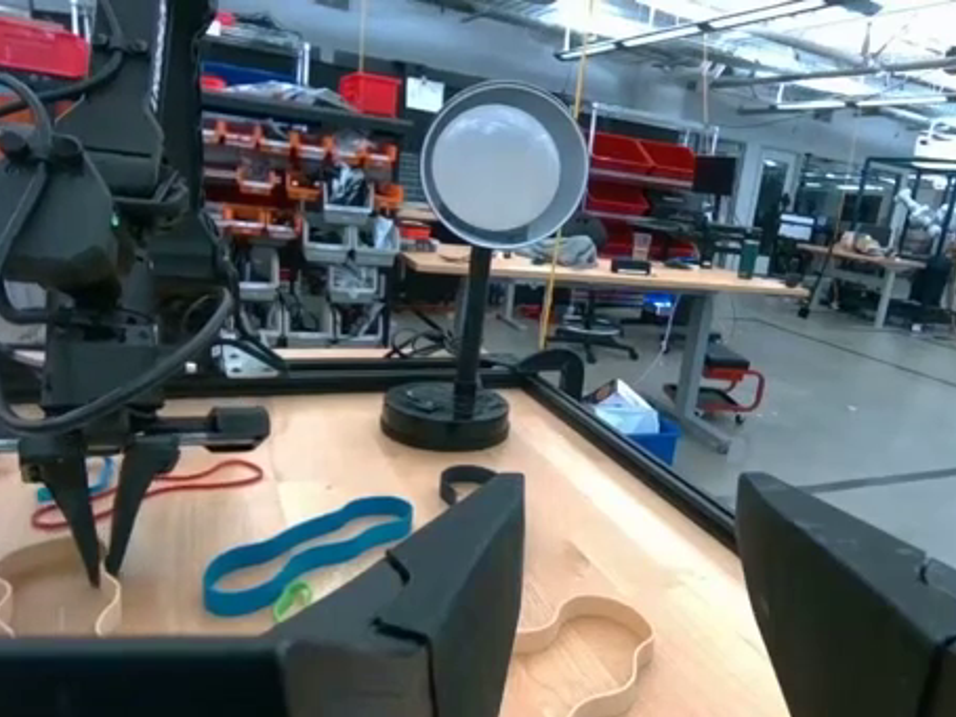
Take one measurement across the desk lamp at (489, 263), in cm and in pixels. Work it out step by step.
True size ≈ 31.8 cm
Edge pixels: (461, 450), (517, 82)
Apparent size = √((517 − 461)² + (450 − 82)²) = 372 px
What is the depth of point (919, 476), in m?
2.868
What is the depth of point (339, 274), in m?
2.236
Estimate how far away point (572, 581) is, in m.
0.445
